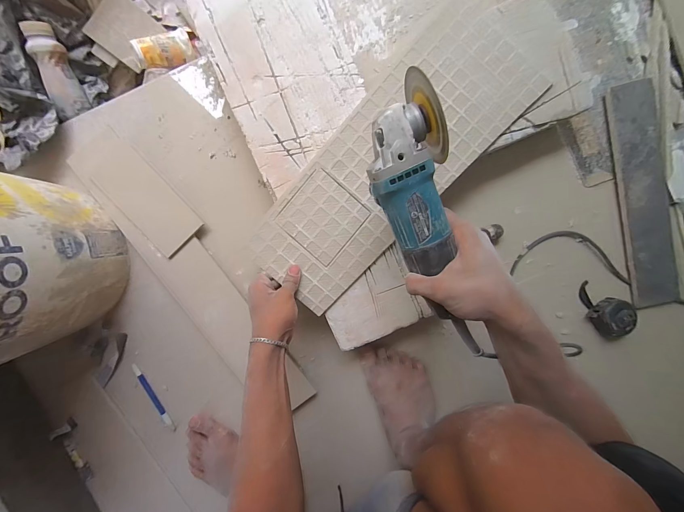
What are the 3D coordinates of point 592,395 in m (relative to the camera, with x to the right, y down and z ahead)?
(0.268, 0.150, 0.323)

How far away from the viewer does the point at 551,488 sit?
0.165m

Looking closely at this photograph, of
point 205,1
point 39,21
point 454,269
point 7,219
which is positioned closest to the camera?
point 454,269

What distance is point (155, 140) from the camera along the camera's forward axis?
20.92 inches

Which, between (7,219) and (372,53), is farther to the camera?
(372,53)

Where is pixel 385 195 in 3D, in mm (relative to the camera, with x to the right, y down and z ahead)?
(46, -64, 319)

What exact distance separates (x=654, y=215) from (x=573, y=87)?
0.283m

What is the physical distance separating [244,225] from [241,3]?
338 mm

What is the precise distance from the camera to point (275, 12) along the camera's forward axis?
0.447 m

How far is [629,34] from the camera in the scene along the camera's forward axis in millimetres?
494

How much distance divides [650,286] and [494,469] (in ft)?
1.976

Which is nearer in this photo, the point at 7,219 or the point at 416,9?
the point at 7,219

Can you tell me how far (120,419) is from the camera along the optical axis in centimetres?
57.2

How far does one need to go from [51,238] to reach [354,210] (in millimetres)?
415

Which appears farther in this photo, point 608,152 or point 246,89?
point 608,152

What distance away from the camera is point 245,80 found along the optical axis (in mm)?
457

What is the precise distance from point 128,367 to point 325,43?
65.4 centimetres

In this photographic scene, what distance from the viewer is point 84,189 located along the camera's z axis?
532 mm

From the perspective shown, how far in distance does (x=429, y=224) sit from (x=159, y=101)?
1.697 ft

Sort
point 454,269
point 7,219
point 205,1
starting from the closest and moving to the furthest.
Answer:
point 454,269 → point 7,219 → point 205,1

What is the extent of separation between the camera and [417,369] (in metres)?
0.556

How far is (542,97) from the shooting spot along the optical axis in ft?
1.477

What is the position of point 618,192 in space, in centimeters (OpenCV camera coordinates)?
(48.1, -11.0, 52.6)
